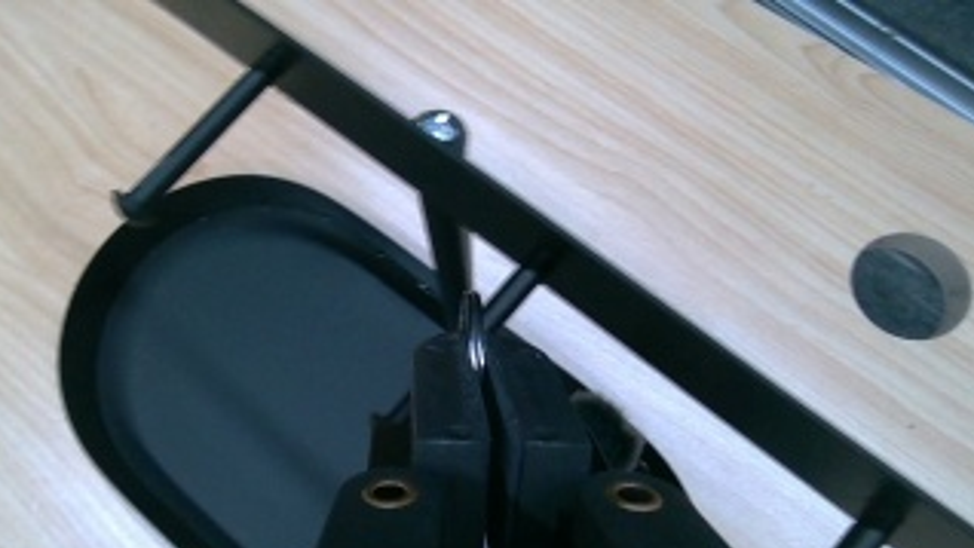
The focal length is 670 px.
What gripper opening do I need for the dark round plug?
Approx. 49 millimeters
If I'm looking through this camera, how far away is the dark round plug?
Approx. 293 millimeters
